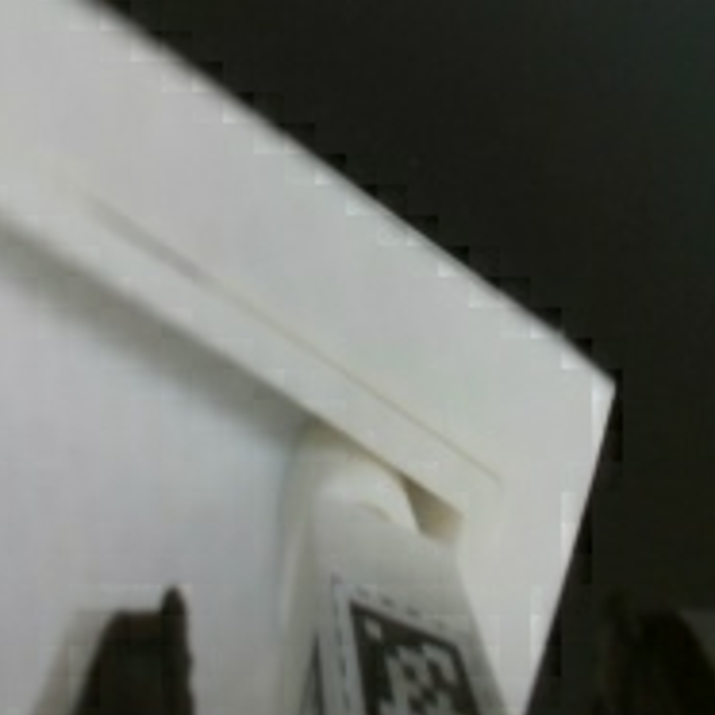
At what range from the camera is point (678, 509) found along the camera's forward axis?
0.18 m

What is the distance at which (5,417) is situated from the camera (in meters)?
0.15

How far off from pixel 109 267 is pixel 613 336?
0.13m

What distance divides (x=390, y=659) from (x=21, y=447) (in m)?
0.11

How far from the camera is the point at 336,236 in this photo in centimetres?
12.4

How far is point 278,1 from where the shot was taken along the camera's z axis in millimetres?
143

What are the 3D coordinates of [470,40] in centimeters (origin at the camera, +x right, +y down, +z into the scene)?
(2.8, -4.4, 15.1)

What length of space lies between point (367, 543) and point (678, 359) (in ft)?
0.37

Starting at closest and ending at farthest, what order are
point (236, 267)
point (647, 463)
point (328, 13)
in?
point (236, 267)
point (328, 13)
point (647, 463)

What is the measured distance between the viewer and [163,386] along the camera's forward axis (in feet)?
0.50

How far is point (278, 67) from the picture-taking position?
0.14 m

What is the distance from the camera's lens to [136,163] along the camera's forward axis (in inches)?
4.63

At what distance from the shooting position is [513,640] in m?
0.14

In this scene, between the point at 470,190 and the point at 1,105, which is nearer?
the point at 1,105

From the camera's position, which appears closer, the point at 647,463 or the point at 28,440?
the point at 28,440

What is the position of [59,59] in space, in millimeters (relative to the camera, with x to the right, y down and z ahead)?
(-56, -32, 114)

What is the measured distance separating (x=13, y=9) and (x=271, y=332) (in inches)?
2.30

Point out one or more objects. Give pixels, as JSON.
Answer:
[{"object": "leg", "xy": [401, 632]}]
